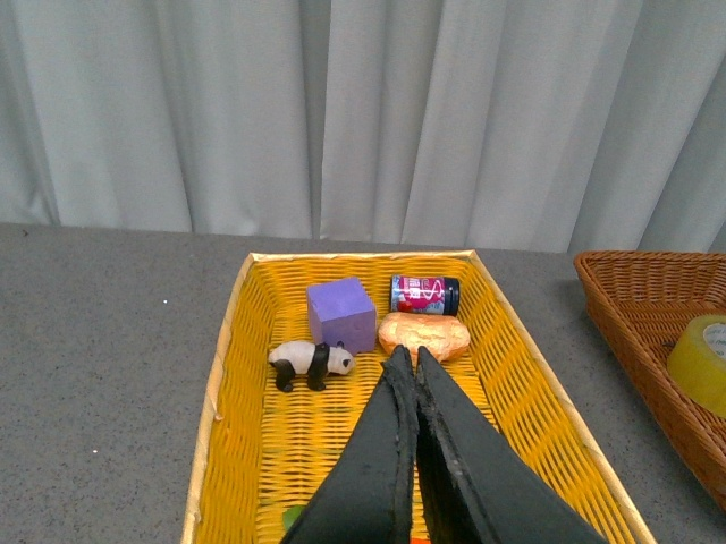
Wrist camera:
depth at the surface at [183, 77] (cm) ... 58.7
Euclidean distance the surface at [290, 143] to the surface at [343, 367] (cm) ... 33.0
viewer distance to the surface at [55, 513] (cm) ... 33.6
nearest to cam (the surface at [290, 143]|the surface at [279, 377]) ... surface at [279, 377]
